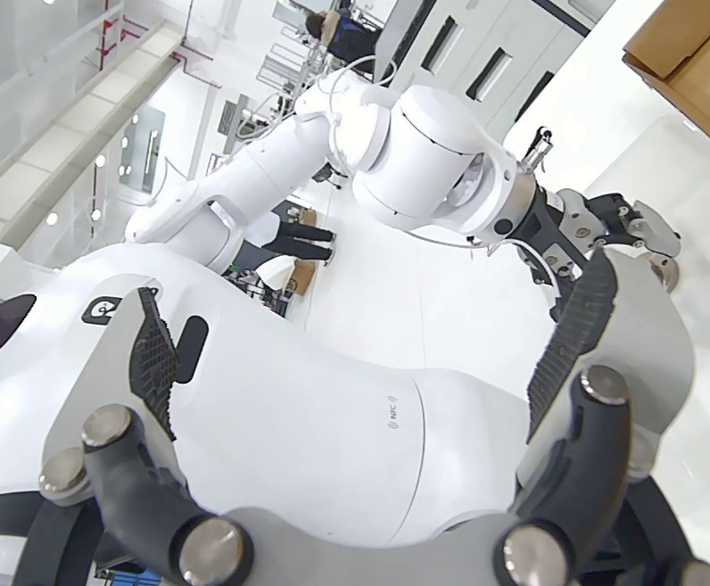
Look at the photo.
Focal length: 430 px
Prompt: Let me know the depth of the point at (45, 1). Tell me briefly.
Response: Looks like 13.4 ft.

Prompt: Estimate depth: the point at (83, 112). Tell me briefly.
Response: The camera is 15.3 ft from the point at (83, 112).

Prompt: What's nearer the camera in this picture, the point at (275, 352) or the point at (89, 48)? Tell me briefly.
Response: Pretty sure it's the point at (275, 352).

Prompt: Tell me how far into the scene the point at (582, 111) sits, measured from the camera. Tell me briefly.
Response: Looks like 2.1 ft.

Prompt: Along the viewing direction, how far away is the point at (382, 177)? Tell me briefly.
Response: Maybe 1.1 ft.

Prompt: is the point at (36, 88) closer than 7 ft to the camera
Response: No.

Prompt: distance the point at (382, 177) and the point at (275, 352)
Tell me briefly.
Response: The distance is about 0.7 ft.

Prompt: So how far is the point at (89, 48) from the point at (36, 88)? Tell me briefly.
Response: 2.6 ft or so.

